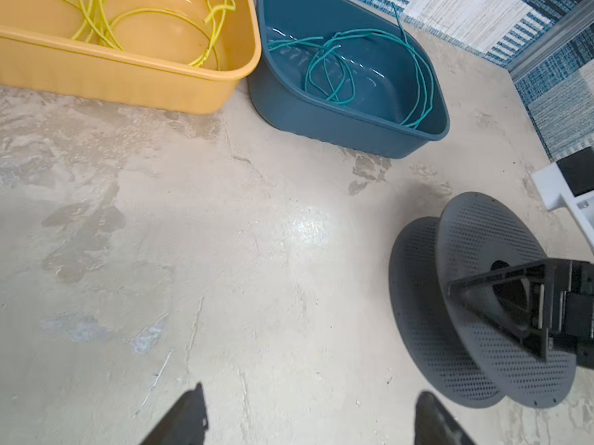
- Which of the point at [268, 364] and the point at [39, 362] is the camera farther from?
- The point at [268, 364].
- How far do you reckon the point at [268, 364] is from the point at [560, 119]?
- Approximately 80.6 centimeters.
- How far is the point at [398, 166] from me, looking through this camera?
- Approximately 43.7 centimeters.
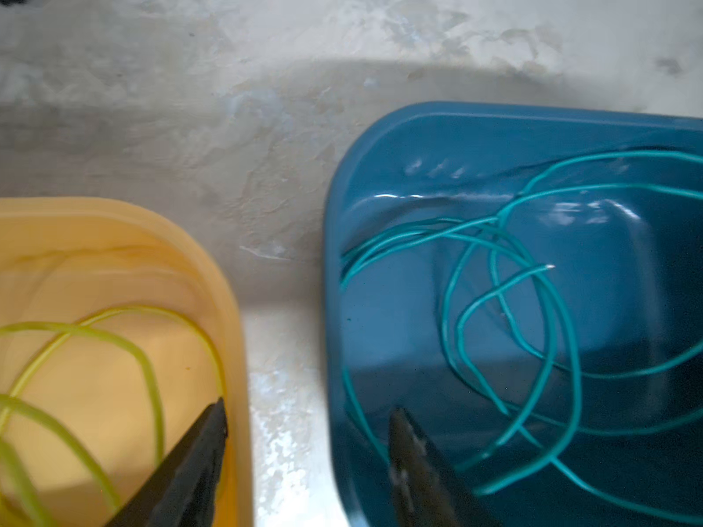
- Which of the point at [604, 74] and the point at [211, 237] is the camera farther from?
- The point at [604, 74].
- How far do you reckon the point at [368, 99] is from the point at [131, 365]?
- Approximately 19.4 centimeters.
- How far is the point at [228, 153] from me, looking through this camera?
- Approximately 15.7 centimeters.
